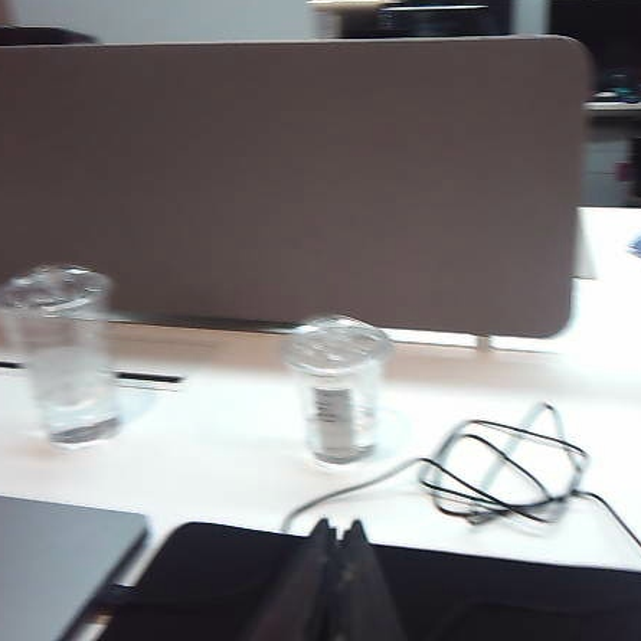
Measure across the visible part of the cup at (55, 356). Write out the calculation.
Real size ≈ 16.6 cm
Edges: (49, 265), (62, 446)
Size in the image = √((62 − 49)² + (446 − 265)²) = 181 px
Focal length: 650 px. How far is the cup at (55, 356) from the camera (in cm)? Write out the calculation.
Distance = focal length × real size ÷ size in the image = 650 × 16.6 ÷ 181 = 59.6 cm
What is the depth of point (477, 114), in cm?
65.9
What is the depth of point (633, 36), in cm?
347.1
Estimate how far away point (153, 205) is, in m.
0.779
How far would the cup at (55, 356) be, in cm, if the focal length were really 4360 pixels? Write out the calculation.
Distance = focal length × real size ÷ size in the image = 4360 × 16.6 ÷ 181 = 399.9 cm
